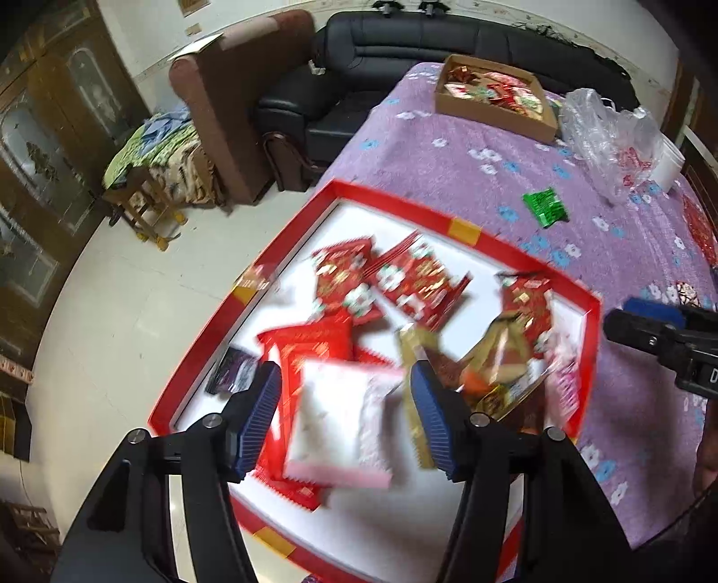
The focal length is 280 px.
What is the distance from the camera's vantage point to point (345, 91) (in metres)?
1.161

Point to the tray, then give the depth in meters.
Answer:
[453, 222], 0.203 meters

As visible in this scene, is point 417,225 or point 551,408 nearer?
point 551,408

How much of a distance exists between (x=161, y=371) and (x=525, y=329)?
137.5cm

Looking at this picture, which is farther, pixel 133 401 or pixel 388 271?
pixel 133 401

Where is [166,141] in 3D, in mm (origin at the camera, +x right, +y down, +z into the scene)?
(-1119, -955, 1255)

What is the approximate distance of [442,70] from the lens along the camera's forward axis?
14.67 inches

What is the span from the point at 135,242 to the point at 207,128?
3.590ft

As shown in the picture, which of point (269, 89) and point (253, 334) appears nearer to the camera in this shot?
point (253, 334)

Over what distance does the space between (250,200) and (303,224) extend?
4.352 feet

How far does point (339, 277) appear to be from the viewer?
191mm

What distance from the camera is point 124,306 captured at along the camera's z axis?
126.3cm

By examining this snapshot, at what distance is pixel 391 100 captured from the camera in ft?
1.213

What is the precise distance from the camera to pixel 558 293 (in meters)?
0.180

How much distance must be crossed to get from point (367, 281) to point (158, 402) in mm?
179

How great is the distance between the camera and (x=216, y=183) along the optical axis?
4.119 feet

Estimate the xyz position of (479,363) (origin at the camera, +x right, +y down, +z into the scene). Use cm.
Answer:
(7.1, 3.7, 13.2)

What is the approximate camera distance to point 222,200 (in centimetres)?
135.5
